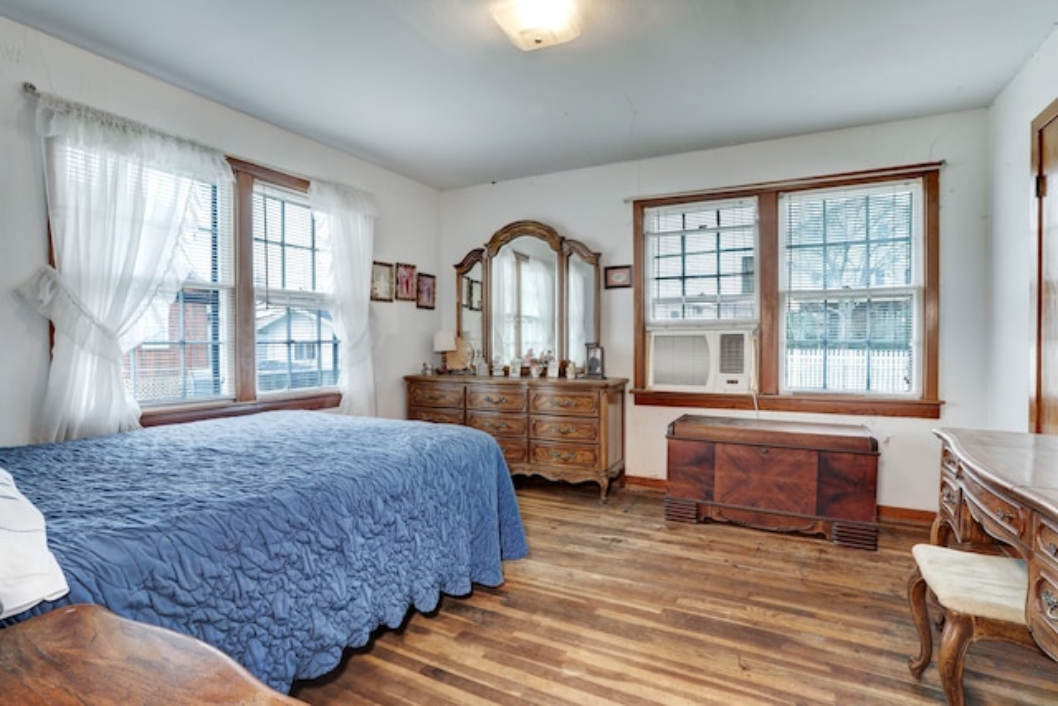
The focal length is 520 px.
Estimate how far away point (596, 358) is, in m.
4.191
